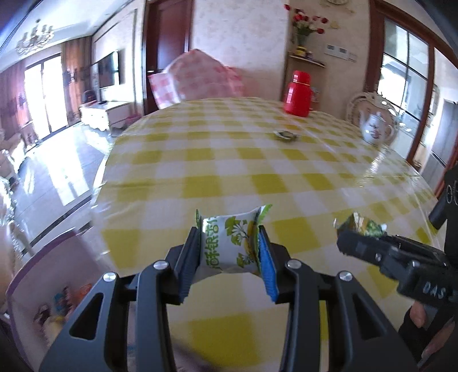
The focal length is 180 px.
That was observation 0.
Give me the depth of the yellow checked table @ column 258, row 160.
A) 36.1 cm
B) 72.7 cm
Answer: A
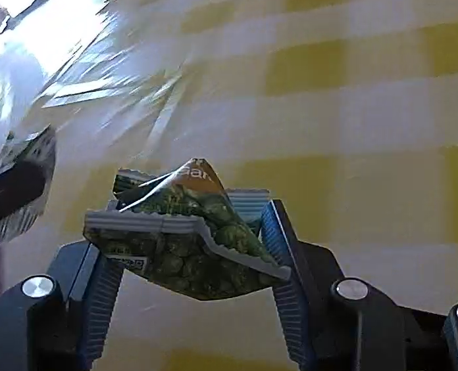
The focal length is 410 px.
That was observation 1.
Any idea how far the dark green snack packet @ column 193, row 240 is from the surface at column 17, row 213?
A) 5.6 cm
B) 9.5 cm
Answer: B
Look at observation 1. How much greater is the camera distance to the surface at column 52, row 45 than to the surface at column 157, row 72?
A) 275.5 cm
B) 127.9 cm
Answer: A
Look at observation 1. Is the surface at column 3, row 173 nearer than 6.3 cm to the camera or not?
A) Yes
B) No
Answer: B
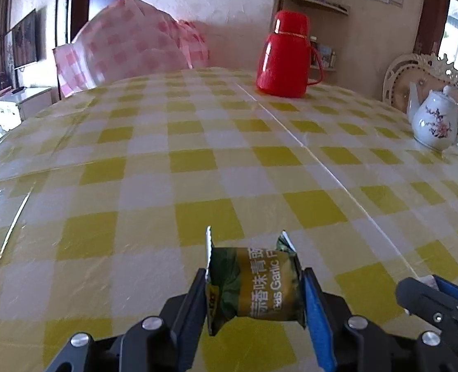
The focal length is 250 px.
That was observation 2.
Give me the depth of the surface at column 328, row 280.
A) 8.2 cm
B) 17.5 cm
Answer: B
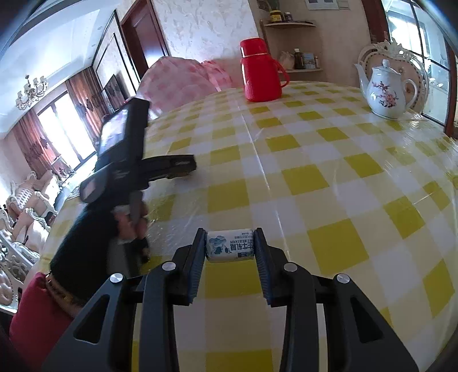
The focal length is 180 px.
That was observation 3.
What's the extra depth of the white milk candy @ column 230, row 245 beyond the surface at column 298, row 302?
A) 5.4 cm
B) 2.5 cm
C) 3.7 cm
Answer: A
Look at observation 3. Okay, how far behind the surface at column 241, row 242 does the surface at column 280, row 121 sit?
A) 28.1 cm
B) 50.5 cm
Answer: A
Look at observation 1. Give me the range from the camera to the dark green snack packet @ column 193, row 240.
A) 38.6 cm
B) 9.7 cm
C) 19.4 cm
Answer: B
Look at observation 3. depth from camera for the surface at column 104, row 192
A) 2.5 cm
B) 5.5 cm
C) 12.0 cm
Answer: C
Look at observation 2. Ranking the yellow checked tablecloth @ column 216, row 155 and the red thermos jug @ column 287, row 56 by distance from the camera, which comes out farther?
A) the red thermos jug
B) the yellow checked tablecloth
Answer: A
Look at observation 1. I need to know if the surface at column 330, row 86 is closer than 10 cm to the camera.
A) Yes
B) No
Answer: B
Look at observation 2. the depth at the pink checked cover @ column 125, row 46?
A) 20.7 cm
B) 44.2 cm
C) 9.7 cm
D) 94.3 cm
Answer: D
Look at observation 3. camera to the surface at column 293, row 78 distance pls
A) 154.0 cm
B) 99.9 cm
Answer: B
